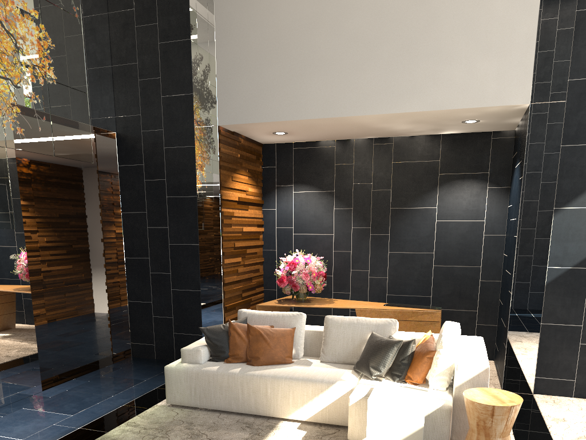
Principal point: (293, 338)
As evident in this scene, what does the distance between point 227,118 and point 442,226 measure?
9.55 ft

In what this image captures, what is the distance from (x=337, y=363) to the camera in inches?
183

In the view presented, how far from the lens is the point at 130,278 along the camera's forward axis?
634 centimetres

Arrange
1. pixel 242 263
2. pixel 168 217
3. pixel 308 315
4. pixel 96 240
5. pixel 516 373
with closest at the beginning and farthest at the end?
pixel 516 373 → pixel 168 217 → pixel 242 263 → pixel 308 315 → pixel 96 240

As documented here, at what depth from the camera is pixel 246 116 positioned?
5439mm

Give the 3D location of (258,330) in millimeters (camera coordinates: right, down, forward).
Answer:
(-323, -78, 4609)

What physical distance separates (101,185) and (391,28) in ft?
12.5

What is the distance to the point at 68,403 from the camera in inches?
189

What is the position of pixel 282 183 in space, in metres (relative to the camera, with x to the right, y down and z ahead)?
(-0.14, -2.13, 6.77)

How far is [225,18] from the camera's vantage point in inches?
208

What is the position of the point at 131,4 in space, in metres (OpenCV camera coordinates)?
(-1.83, -3.78, 5.59)

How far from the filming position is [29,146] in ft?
12.2

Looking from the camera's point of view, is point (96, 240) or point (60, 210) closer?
point (60, 210)

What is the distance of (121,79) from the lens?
19.1 ft

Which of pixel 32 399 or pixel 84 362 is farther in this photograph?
pixel 84 362

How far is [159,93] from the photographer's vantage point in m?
5.70

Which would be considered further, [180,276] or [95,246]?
[95,246]

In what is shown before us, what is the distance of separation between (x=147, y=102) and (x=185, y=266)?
1.93m

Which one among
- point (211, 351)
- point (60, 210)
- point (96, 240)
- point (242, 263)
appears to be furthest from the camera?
point (96, 240)

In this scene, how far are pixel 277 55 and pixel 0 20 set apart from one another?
106 inches

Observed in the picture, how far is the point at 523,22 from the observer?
4466mm

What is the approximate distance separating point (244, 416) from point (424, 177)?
3.84 meters

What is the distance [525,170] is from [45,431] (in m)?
4.95
